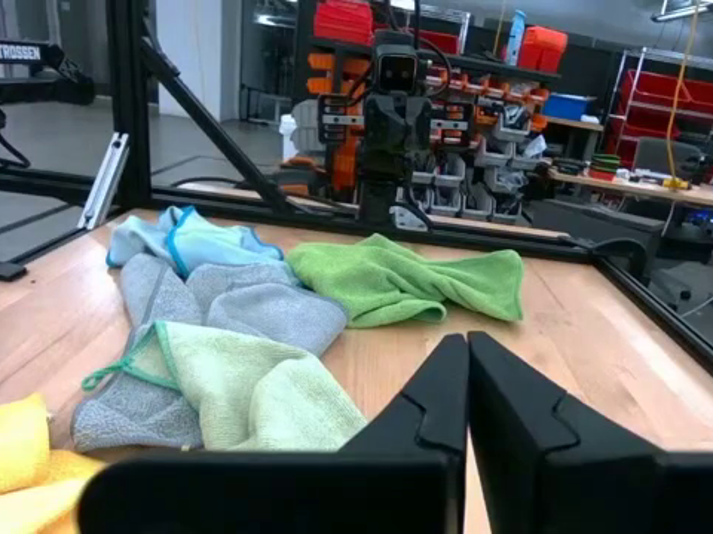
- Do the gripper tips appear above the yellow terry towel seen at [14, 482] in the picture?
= yes
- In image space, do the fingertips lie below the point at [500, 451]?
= no
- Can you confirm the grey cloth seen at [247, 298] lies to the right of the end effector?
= no
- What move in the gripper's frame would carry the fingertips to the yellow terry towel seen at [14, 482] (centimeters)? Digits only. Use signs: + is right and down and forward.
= [-21, 13, 9]
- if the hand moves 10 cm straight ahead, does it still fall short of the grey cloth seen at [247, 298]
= yes
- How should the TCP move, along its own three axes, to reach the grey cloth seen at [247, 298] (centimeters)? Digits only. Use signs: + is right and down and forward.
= [-16, 12, 30]
